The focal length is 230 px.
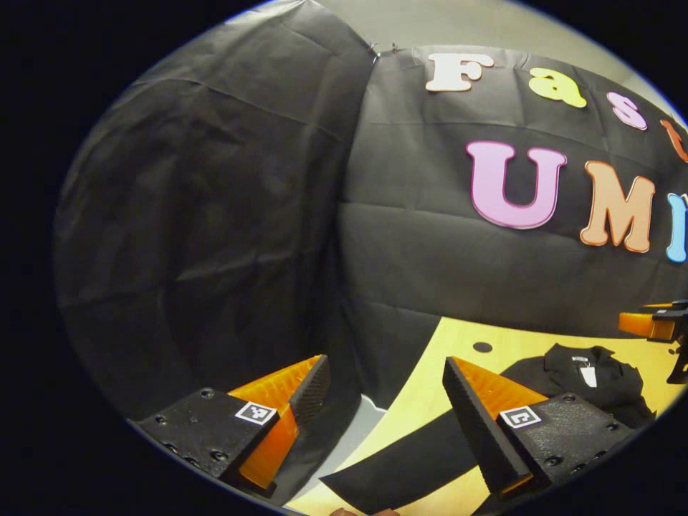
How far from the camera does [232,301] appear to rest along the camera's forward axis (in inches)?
15.89

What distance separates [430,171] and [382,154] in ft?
0.640

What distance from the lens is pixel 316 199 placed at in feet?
2.024

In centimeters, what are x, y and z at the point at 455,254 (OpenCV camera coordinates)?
(33.5, -1.4, 62.6)

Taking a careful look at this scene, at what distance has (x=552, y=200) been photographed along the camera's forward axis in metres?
0.423

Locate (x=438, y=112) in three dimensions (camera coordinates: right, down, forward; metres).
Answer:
(0.293, -0.581, 0.586)

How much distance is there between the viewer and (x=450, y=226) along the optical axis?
0.626 m

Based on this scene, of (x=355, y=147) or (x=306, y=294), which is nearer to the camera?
(x=306, y=294)

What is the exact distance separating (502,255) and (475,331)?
0.266 metres

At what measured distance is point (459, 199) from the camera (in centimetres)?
60.3

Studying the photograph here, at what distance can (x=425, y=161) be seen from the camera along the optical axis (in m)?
0.646

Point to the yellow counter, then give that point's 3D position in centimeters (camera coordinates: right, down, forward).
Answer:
[423,401], at (12.1, 27.8, 29.4)

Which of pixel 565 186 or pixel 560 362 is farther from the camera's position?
pixel 565 186

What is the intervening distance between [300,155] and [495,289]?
69.8cm

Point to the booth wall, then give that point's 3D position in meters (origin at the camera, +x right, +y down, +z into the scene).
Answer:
(431, 271), at (0.272, 0.050, 0.674)

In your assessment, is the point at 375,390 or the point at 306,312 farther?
the point at 375,390

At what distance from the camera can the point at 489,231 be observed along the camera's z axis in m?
0.559

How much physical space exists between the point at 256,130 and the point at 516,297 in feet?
2.778

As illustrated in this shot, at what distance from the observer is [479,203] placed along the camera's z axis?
568 mm
